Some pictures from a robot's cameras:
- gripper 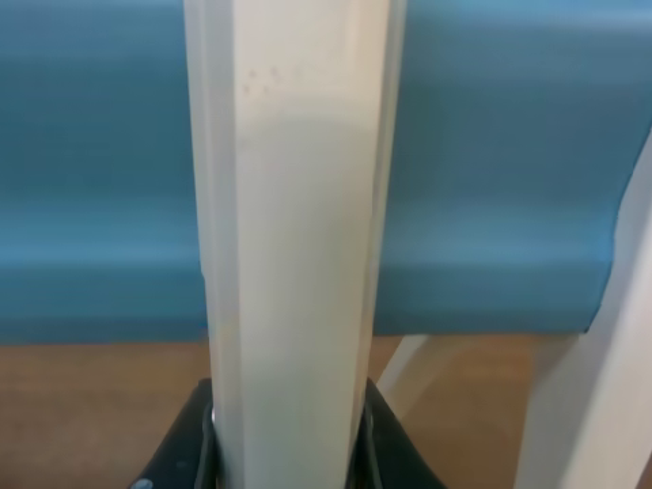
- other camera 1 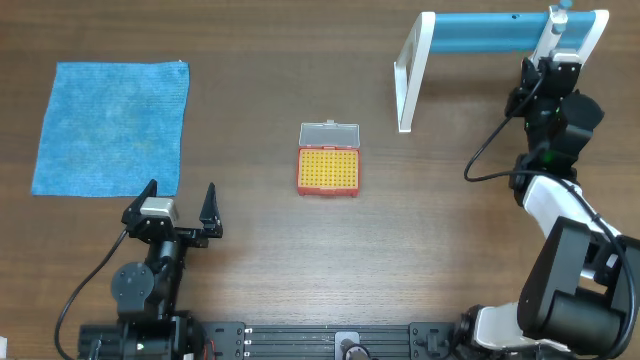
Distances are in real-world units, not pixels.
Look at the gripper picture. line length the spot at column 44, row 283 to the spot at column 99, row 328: 1.2 cm
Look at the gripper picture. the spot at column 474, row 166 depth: 7.3 cm
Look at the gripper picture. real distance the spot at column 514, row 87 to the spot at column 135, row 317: 7.0 cm
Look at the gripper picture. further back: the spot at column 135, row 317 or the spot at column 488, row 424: The spot at column 488, row 424
